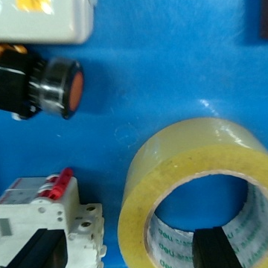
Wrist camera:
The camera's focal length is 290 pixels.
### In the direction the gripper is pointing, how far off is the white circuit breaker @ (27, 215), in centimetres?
approx. 1.3 cm

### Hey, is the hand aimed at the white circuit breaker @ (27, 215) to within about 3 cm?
nope

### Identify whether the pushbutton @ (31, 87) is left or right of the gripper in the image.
left

